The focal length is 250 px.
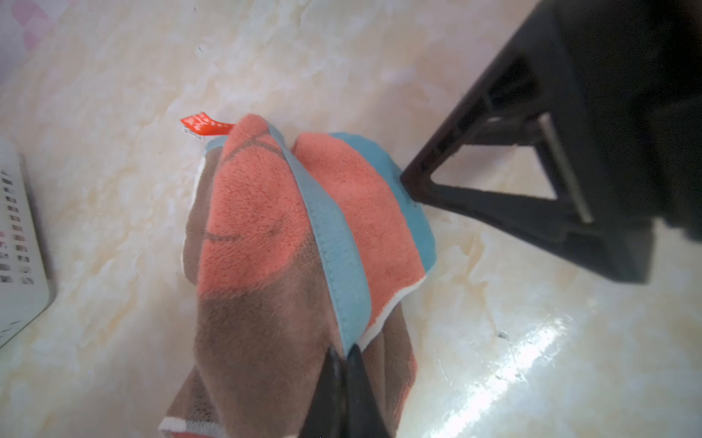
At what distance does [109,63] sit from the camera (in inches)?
10.29

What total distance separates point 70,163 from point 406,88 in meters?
0.33

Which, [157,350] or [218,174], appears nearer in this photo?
[218,174]

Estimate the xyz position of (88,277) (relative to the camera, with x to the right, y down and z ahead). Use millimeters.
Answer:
(-225, 50, 218)

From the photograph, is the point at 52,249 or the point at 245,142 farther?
the point at 52,249

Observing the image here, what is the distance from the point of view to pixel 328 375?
0.248 feet

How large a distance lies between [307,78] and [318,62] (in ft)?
0.05

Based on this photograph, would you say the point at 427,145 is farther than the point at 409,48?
No

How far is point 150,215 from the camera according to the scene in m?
0.21

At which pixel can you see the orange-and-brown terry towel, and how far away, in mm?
[258, 212], 98 mm

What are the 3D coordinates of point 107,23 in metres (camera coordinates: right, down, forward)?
(-0.263, -0.204, 0.275)

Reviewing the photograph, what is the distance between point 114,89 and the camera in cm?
25.2

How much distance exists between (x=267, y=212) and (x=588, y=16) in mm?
95

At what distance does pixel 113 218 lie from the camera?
22.3cm

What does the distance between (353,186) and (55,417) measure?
30.4 cm

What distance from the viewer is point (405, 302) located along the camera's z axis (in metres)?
0.15

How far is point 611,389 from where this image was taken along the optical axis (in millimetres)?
125

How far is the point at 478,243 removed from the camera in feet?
0.49
